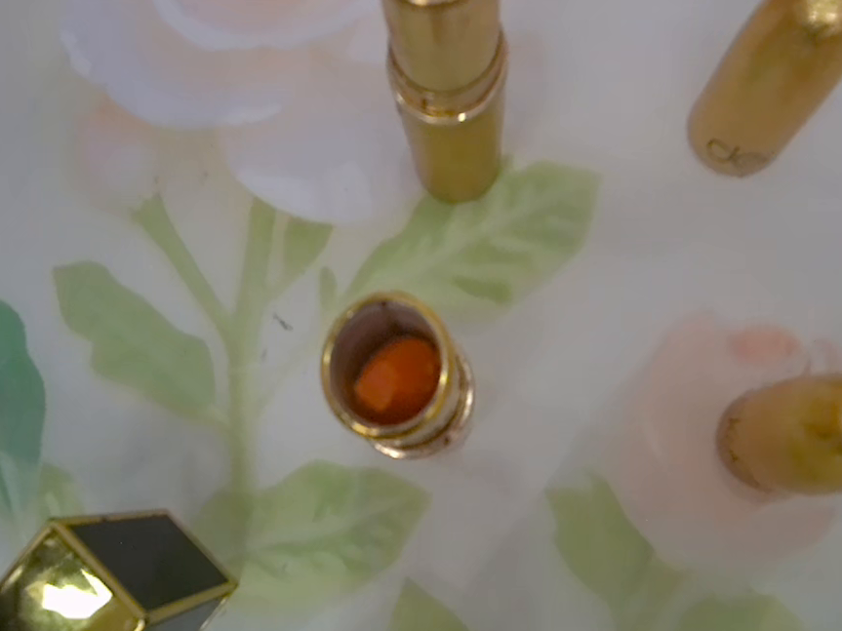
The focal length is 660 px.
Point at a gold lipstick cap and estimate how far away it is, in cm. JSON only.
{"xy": [787, 59], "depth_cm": 10.4}
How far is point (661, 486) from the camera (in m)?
0.129
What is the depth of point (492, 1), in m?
0.087
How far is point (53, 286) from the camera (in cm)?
14.7
